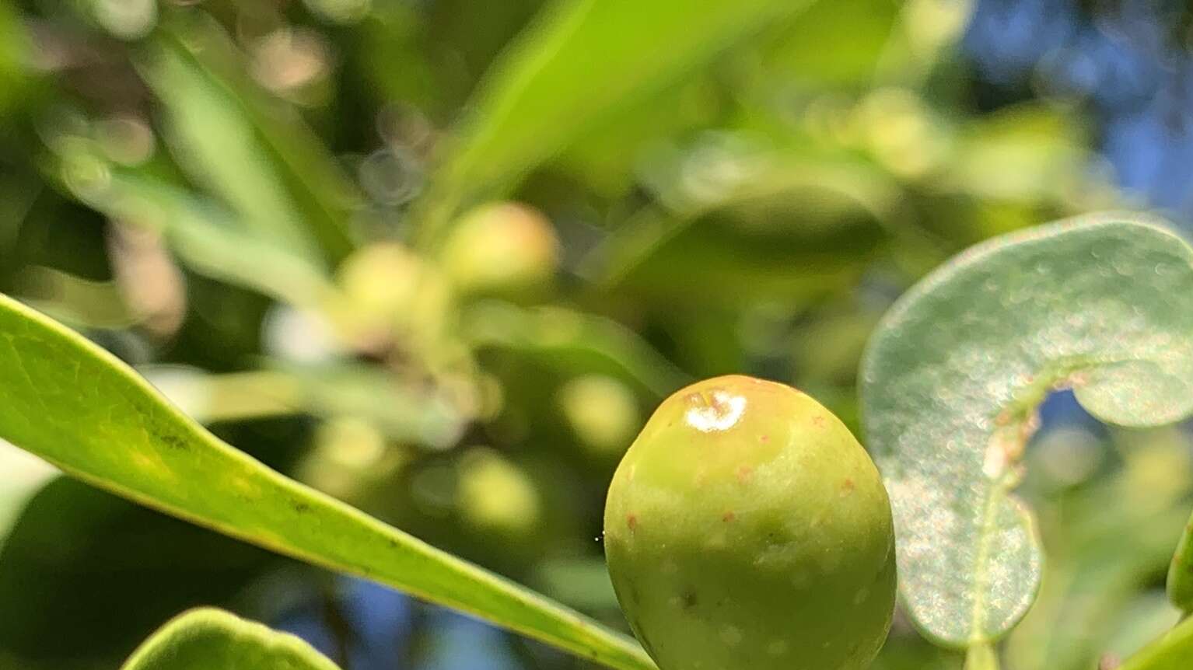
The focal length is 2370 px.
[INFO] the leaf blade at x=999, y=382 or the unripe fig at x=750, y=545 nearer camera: The unripe fig.
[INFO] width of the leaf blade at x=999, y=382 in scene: 17 millimeters.
